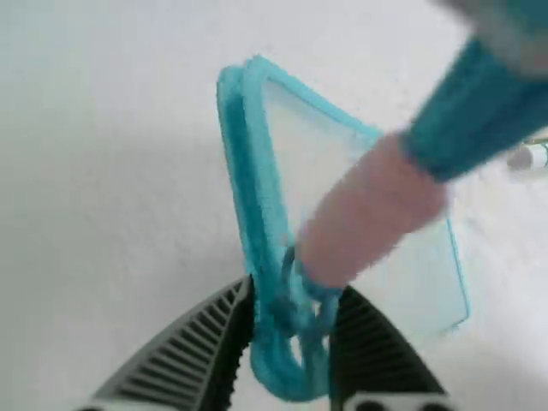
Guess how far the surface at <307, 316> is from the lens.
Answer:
12.2 cm
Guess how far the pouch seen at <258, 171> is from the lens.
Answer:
13.8 cm
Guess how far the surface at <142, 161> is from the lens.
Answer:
30.9 cm
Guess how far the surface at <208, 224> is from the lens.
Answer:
29.4 cm
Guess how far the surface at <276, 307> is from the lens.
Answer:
12.5 cm
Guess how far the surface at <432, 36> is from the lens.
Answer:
32.8 cm
